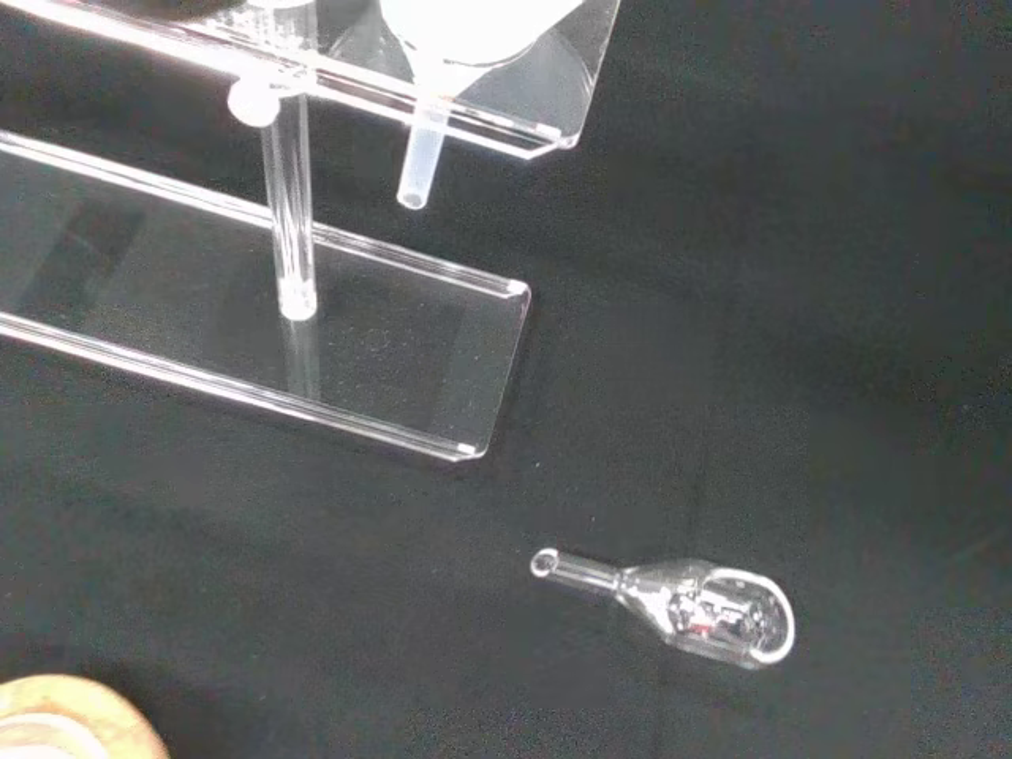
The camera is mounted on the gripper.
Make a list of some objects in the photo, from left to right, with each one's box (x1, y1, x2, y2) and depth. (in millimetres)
1. clear acrylic stand: [0, 0, 618, 460], 438 mm
2. round wooden object: [0, 675, 169, 759], 322 mm
3. clear glass flask: [531, 549, 795, 669], 392 mm

